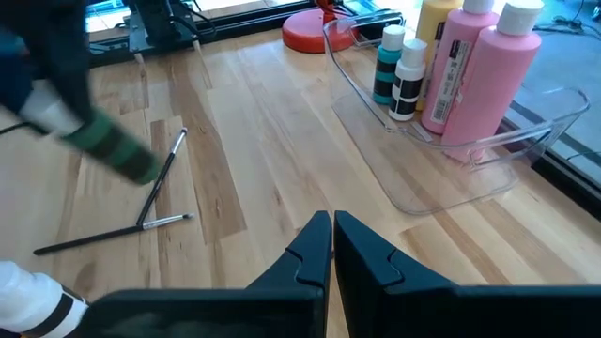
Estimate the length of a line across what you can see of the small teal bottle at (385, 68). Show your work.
Real size ≈ 10.2 cm
Edge pixels: (379, 102), (394, 25)
Size in pixels = √((394 − 379)² + (102 − 25)²) = 78 px
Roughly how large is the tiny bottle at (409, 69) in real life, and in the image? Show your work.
Real size ≈ 10.3 cm
Edge pixels: (398, 119), (417, 40)
Size in pixels = √((417 − 398)² + (119 − 40)²) = 81 px
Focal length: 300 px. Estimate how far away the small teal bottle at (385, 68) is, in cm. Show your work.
Depth = focal length × real size ÷ size in pixels = 300 × 10.2 ÷ 78 = 39.2 cm
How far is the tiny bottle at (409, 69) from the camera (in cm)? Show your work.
Depth = focal length × real size ÷ size in pixels = 300 × 10.3 ÷ 81 = 38.1 cm
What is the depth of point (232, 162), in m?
0.38
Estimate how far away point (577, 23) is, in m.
2.63
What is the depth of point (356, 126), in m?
0.41
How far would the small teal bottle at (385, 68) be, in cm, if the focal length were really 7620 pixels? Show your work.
Depth = focal length × real size ÷ size in pixels = 7620 × 10.2 ÷ 78 = 996.5 cm
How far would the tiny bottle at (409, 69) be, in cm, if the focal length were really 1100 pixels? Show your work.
Depth = focal length × real size ÷ size in pixels = 1100 × 10.3 ÷ 81 = 139.9 cm
